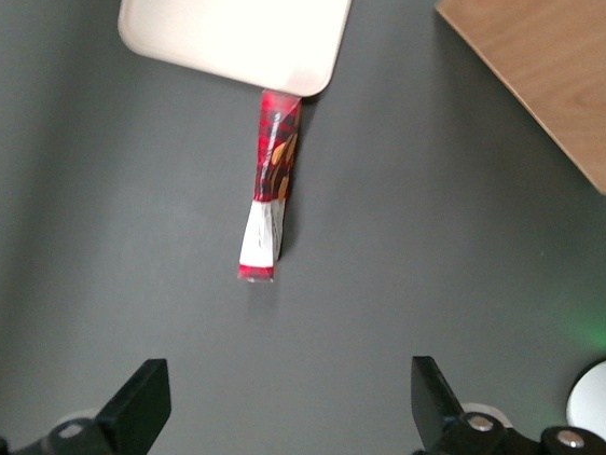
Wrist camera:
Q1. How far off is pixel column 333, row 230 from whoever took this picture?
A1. The depth is 57.7 cm.

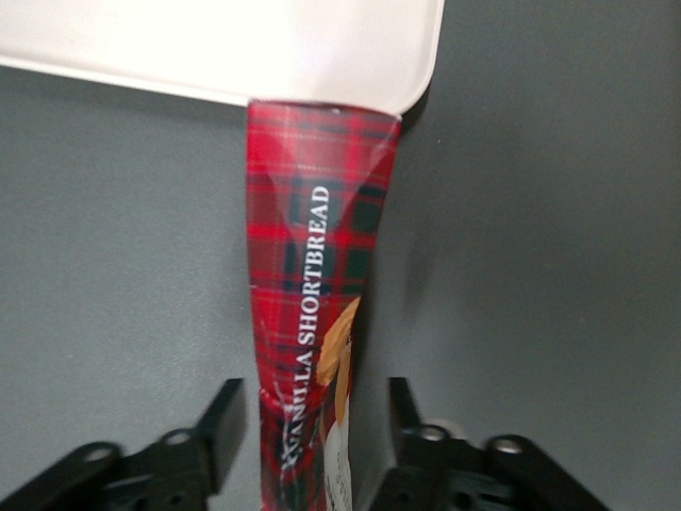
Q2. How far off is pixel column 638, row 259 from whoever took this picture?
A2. The depth is 23.0 cm.

